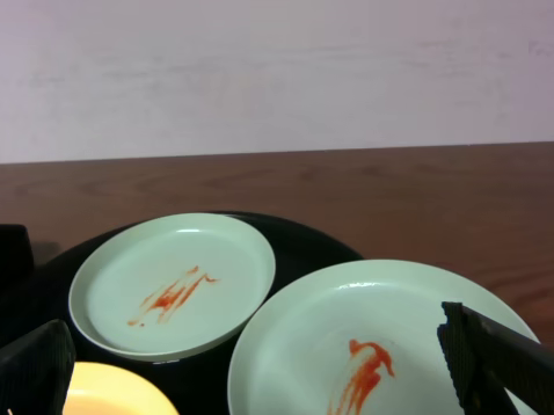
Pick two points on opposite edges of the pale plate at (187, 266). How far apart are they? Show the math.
True size: about 18.3 cm
Edges: (72, 318), (273, 256)
Size in pixels = sqrt((273 - 72)^2 + (318 - 256)^2) = 210 px
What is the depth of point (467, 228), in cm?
41.5
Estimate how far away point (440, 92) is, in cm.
57.7
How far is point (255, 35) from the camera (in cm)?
55.2
